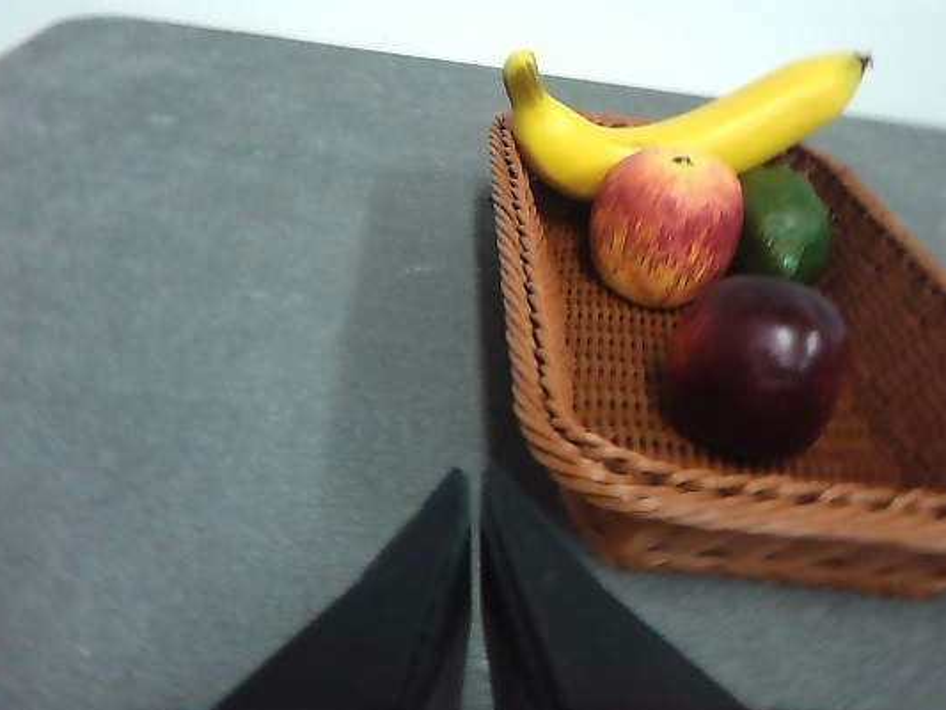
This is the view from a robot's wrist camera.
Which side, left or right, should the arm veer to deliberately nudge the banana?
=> Right.
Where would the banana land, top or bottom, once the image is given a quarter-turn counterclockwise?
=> Top.
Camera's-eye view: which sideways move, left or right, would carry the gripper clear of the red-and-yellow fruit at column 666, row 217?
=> Left.
